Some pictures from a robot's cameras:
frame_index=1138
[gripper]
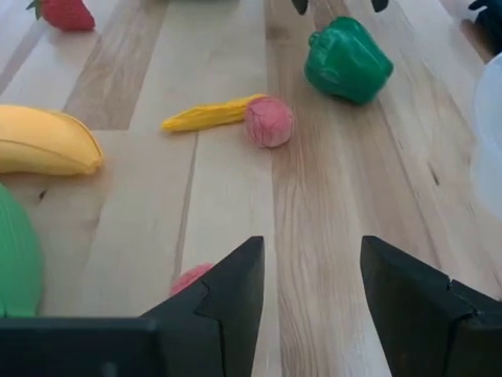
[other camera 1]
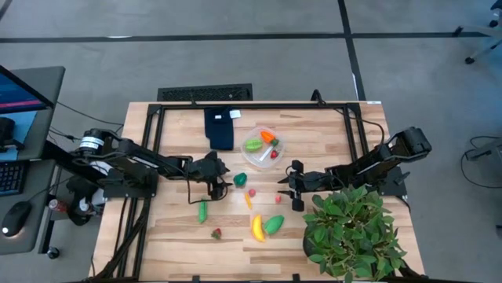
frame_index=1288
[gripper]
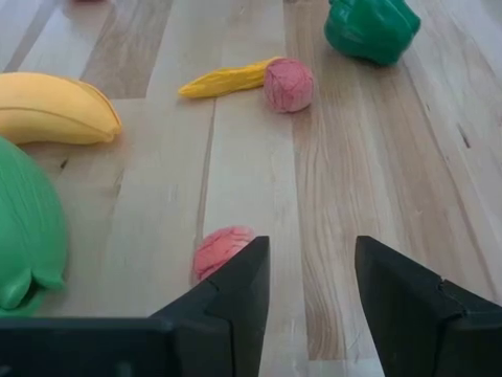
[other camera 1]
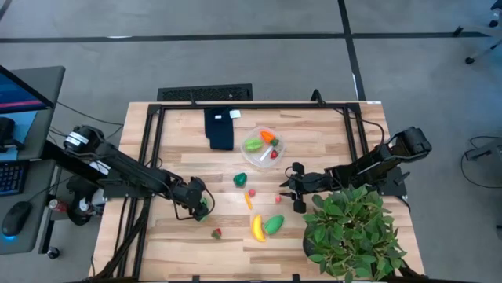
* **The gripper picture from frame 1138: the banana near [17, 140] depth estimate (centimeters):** 17.5
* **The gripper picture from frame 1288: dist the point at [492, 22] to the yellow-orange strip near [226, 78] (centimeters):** 20.4
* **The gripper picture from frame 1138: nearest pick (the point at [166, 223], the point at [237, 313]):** point at [237, 313]
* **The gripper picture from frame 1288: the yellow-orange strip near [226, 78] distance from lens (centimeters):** 20.1
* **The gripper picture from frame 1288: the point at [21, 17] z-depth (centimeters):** 27.4
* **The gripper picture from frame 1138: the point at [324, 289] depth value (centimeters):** 15.1
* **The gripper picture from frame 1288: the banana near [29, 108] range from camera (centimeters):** 17.3
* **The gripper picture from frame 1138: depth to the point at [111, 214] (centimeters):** 17.8
